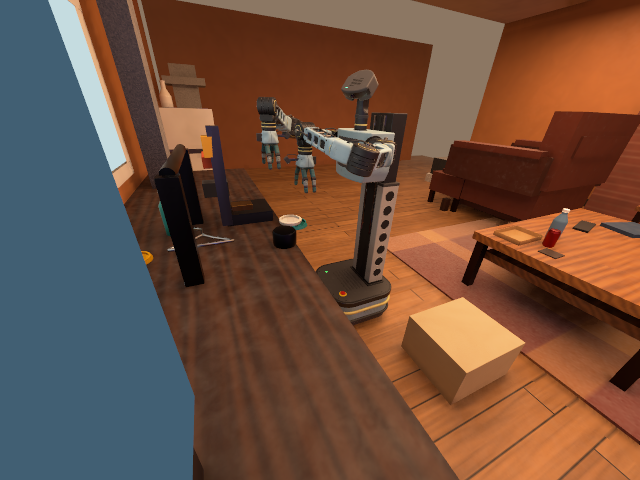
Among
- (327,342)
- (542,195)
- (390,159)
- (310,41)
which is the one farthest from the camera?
(310,41)

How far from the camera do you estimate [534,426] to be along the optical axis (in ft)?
3.600

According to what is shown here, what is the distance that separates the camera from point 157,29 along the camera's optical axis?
4.099m

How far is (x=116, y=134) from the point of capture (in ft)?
4.120

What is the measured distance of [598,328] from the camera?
5.240 ft

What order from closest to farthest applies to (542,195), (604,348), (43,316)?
(43,316) → (604,348) → (542,195)

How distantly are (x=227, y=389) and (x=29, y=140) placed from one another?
0.477 m

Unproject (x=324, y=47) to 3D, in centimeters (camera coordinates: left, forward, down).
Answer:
(-9.7, 518.6, -413.1)

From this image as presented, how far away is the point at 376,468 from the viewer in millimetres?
350

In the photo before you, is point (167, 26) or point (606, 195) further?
point (167, 26)

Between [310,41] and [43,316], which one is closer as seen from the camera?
[43,316]

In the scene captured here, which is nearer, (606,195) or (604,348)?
(604,348)

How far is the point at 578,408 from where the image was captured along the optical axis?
1171 mm

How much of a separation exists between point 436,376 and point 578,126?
2.620 m

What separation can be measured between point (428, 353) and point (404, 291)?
2.266ft

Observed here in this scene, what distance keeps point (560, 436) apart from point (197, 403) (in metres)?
1.542

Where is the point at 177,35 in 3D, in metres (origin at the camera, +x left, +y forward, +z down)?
(2.492, 4.225, -3.576)

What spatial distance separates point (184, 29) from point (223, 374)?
586.9 cm

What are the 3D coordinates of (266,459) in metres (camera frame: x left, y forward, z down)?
(0.079, 0.355, 0.323)

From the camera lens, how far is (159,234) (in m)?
0.966

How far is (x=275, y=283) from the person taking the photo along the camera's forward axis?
0.715 meters

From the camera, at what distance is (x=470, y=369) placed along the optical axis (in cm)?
106.4

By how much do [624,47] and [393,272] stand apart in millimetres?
4738
